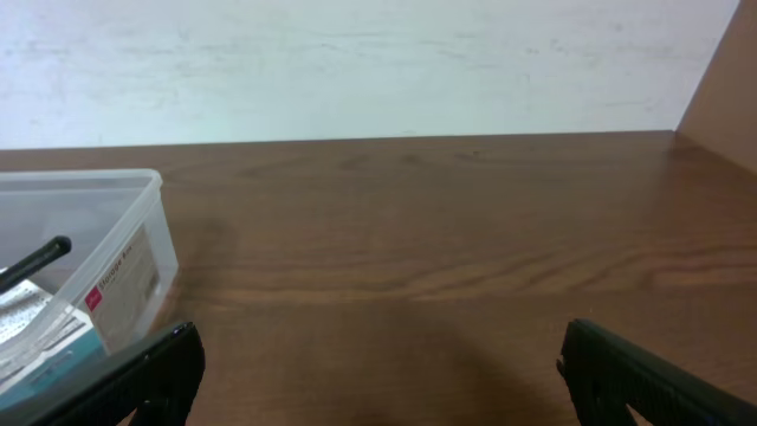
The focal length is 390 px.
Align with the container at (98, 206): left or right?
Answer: left
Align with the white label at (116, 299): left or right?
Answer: left
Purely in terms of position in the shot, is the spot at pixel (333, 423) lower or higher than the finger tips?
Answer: lower
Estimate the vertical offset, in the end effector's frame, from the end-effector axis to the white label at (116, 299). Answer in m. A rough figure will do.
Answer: 0.09 m down
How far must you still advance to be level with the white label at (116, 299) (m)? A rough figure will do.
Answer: 0.13 m
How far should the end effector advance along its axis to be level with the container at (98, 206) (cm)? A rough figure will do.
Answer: 22 cm
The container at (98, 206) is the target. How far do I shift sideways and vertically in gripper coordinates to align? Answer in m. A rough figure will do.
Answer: 0.23 m left and 0.06 m down
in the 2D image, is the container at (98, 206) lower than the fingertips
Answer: no
